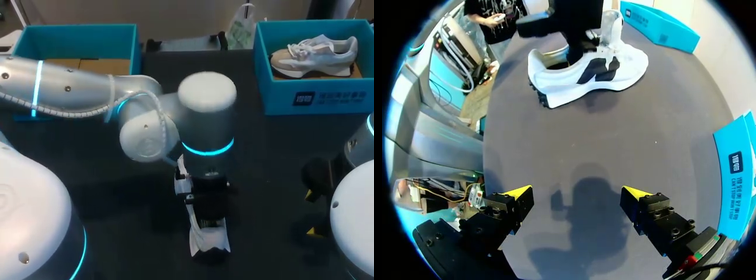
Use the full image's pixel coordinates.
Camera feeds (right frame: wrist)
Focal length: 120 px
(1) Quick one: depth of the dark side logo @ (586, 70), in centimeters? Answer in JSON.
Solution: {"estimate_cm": 19.1}
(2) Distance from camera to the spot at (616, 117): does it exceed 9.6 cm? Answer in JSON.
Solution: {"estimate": true}
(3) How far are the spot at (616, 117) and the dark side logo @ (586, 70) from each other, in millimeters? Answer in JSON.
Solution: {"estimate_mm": 109}
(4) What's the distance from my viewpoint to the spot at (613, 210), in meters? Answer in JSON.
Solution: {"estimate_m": 0.191}
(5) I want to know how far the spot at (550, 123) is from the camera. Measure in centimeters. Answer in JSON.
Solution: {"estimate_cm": 24.8}
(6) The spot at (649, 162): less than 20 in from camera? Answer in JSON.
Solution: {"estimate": true}
